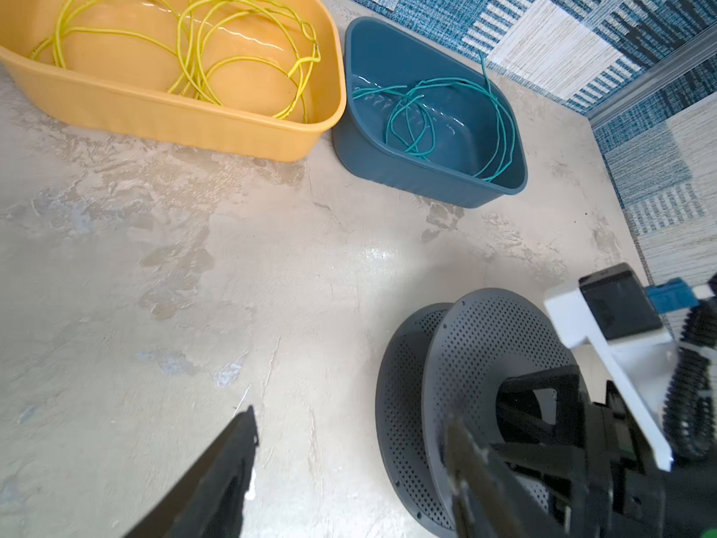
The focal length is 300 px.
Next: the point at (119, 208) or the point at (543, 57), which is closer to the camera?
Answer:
The point at (119, 208).
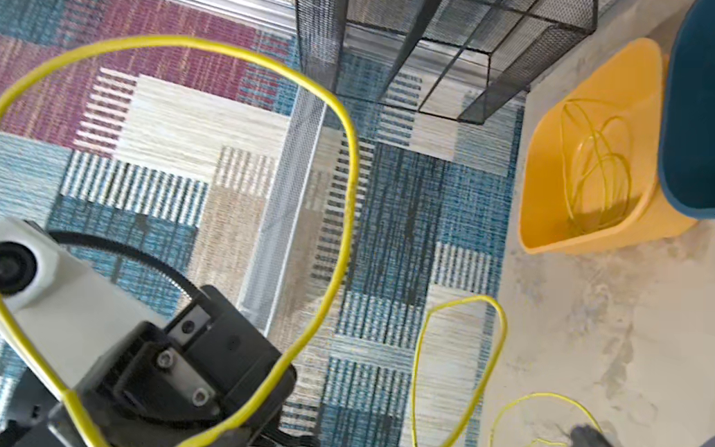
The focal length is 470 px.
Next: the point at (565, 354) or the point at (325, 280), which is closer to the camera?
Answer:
The point at (565, 354).
